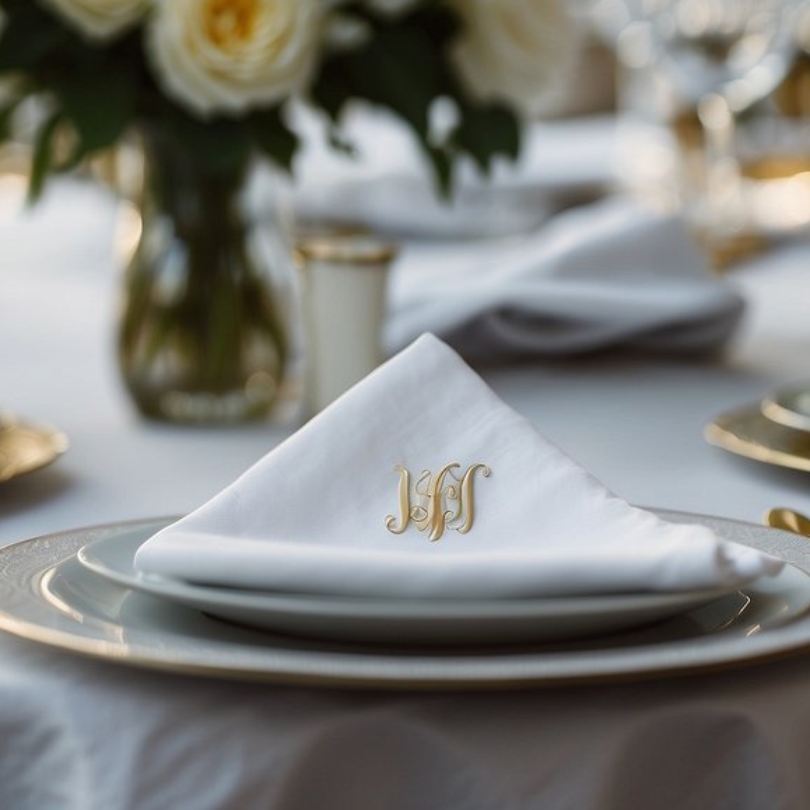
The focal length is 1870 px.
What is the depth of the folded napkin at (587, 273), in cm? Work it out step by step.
Endpoints: (388, 311), (746, 298)
Physical size ~ 29.2 cm
Size in pixels = sqrt((746 - 388)**2 + (311 - 298)**2) = 358 px
Distance from the camera = focal length * physical size / size in pixels = 1870 * 29.2 / 358 = 152.5 cm
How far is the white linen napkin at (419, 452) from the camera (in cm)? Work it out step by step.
Endpoints: (134, 561), (779, 561)
Physical size ~ 28.6 cm
Size in pixels = 779 - 134 = 645 px
Distance from the camera = focal length * physical size / size in pixels = 1870 * 28.6 / 645 = 82.9 cm
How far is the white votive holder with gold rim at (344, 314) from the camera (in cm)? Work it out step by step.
Endpoints: (308, 233), (308, 420)
Physical size ~ 12.7 cm
Size in pixels = 420 - 233 = 187 px
Distance from the camera = focal length * physical size / size in pixels = 1870 * 12.7 / 187 = 127.0 cm
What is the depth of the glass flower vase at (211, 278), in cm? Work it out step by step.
Endpoints: (217, 142), (182, 424)
Physical size ~ 21.1 cm
Size in pixels = sqrt((217 - 182)**2 + (424 - 142)**2) = 284 px
Distance from the camera = focal length * physical size / size in pixels = 1870 * 21.1 / 284 = 138.9 cm
